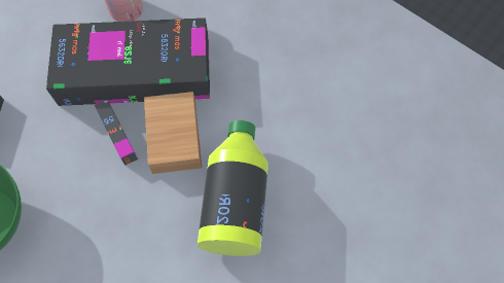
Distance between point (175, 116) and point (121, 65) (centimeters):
8.8
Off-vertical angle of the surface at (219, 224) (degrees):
73
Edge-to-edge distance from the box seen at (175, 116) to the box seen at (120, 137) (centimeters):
1.5
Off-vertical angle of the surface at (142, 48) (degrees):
90
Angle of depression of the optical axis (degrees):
65
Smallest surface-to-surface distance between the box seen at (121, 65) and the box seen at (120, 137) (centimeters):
0.6
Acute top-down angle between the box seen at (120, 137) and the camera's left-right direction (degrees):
61
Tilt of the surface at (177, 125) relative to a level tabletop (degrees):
0
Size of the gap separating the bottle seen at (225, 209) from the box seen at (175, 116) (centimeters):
1.1
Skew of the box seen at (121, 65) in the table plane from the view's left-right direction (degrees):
3
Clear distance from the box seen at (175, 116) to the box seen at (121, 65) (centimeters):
0.5
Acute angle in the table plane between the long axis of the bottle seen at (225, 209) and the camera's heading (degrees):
6
